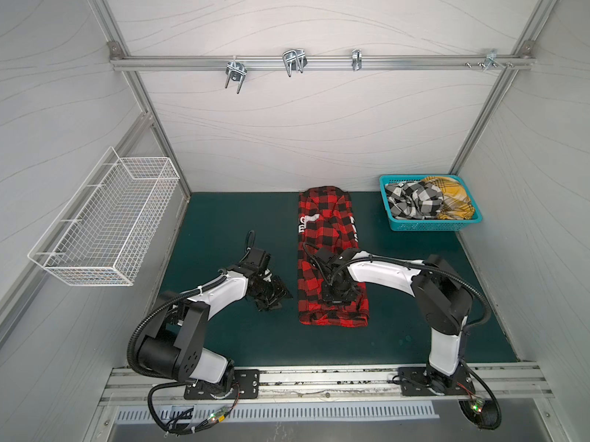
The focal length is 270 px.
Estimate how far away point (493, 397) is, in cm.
72.1
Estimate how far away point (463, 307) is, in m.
0.507
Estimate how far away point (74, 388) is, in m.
0.646
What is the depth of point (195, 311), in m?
0.455
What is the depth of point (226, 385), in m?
0.668
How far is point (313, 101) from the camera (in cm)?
94.1
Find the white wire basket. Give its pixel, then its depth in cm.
(110, 234), 70.0 cm
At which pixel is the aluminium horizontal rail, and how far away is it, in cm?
(114, 64), 80.0 cm
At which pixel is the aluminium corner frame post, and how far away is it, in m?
(133, 78), 0.857 m
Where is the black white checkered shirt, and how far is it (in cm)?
(411, 199), 111.5 cm
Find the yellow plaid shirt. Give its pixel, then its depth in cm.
(457, 203), 105.2 cm
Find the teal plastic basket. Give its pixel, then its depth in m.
(385, 179), 1.171 m
